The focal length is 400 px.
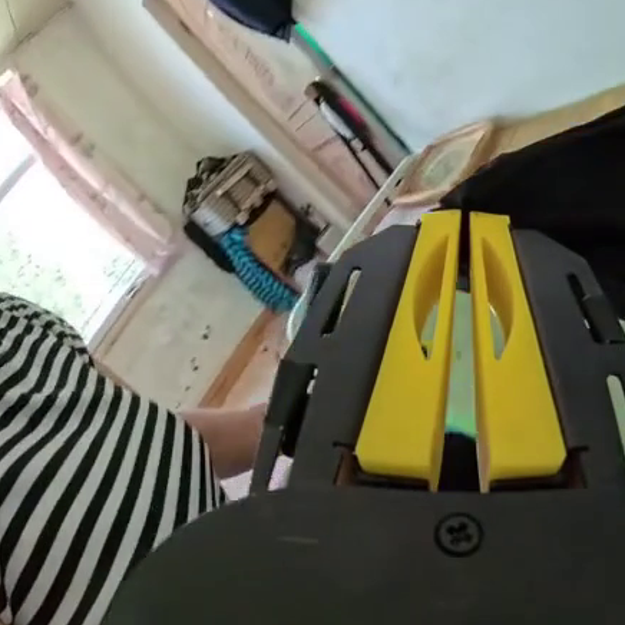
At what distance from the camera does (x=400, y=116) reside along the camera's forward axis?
1585 mm

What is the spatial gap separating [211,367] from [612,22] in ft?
11.577

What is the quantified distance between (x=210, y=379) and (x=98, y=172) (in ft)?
6.070

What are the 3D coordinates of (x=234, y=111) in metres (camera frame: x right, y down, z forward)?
(-0.562, -1.219, 2.400)

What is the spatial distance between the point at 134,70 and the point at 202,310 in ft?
6.465

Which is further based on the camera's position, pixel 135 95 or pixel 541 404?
pixel 135 95

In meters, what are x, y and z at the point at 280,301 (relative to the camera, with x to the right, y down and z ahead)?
(-0.245, -0.077, 3.133)

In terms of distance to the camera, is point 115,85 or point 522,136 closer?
point 522,136

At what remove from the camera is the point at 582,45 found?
0.787 meters

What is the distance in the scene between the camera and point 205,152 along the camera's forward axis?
3.159 meters

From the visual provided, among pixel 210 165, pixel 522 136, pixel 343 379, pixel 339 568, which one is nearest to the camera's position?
pixel 339 568

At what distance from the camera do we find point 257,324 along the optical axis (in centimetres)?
362.1

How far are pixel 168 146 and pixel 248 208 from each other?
1.105m

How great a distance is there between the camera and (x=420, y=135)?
160.4cm

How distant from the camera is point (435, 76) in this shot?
1.276 meters

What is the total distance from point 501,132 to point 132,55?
2.825 meters

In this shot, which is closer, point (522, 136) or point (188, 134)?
point (522, 136)

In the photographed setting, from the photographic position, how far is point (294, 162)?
8.255 ft

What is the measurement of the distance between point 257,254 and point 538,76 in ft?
7.235

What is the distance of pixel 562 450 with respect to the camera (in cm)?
5.7

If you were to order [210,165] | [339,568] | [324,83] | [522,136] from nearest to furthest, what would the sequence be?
1. [339,568]
2. [522,136]
3. [324,83]
4. [210,165]

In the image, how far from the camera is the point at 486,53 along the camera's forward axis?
1.041 m

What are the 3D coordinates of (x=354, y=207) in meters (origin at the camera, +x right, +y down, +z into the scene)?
(0.265, -0.693, 2.631)
